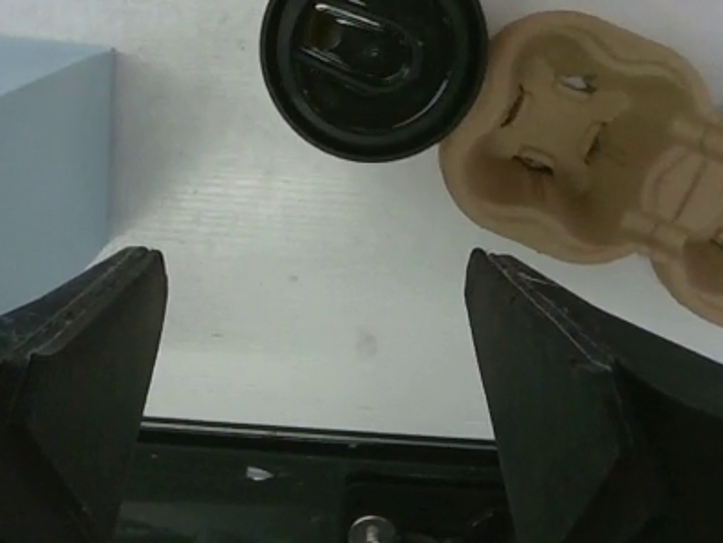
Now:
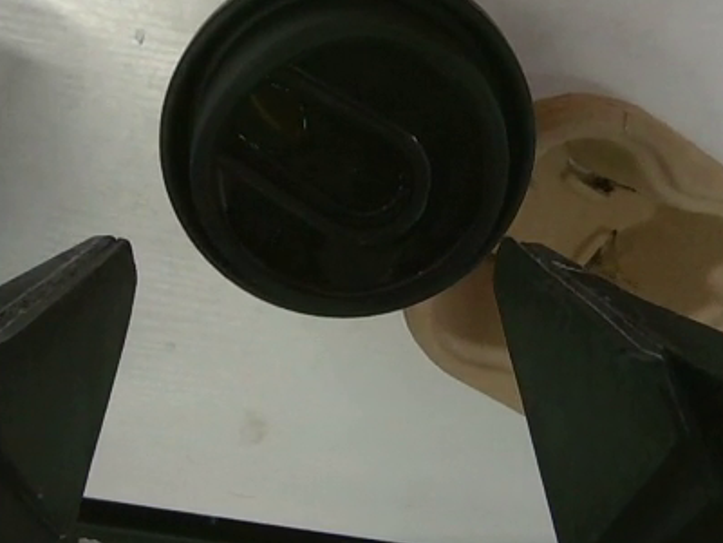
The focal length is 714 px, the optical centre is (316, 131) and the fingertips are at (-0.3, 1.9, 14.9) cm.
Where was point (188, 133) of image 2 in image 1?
[275, 48]
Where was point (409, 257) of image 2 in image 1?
[417, 101]
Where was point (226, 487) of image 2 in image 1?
[354, 402]
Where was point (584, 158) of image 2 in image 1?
[558, 63]
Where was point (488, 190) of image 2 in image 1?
[456, 47]
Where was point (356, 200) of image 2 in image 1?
[379, 71]
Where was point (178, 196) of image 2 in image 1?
[274, 89]
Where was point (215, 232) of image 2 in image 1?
[299, 101]
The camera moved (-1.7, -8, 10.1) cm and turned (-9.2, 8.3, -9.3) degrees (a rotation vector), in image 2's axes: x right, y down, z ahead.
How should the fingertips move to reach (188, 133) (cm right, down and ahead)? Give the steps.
In image 1: (275, 48)
Lens distortion: small
With the camera's turn undone = (275, 48) rotated by (9.2, -8.3, 9.3) degrees = (191, -88)
Shift in y = -88 − 133 = -221 px
Pixels from centre = -88 − 131 = -219 px
Depth = (focal length × move down − pixels from centre × move ahead) ÷ shift = (714 × (-8) − (-219) × 10.1) ÷ (-221) = (-5712 − (-2211.9)) ÷ (-221) = -3500.1 ÷ (-221) = 15.8 cm
Right of the camera = (x − centre x) × depth ÷ focal length = (188 − 316) × 15.8 ÷ 714 = -2.8 cm
Down from the camera = (y − centre y) × depth ÷ focal length = (133 − 131) × 15.8 ÷ 714 = 0.0 cm
From the fingertips = (right, down, depth) − fingertips = (-2.8, 0.0, 15.8) − (-0.3, 1.9, 14.9) = (-2.5, -1.9, 0.9) cm
Between the fingers? no
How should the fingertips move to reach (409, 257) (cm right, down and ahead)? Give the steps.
In image 1: (417, 101)
Lens distortion: small
With the camera's turn undone = (417, 101) rotated by (9.2, -8.3, 9.3) degrees = (327, -6)
Shift in y = -6 − 257 = -263 px
Pixels from centre = -6 − 131 = -137 px
Depth = (focal length × move down − pixels from centre × move ahead) ÷ shift = (714 × (-8) − (-137) × 10.1) ÷ (-263) = (-5712 − (-1383.7)) ÷ (-263) = -4328.3 ÷ (-263) = 16.5 cm
Right of the camera = (x − centre x) × depth ÷ focal length = (409 − 316) × 16.5 ÷ 714 = 2.1 cm
Down from the camera = (y − centre y) × depth ÷ focal length = (257 − 131) × 16.5 ÷ 714 = 2.9 cm
From the fingertips = (right, down, depth) − fingertips = (2.1, 2.9, 16.5) − (-0.3, 1.9, 14.9) = (2.4, 1.0, 1.6) cm
Between the fingers? no
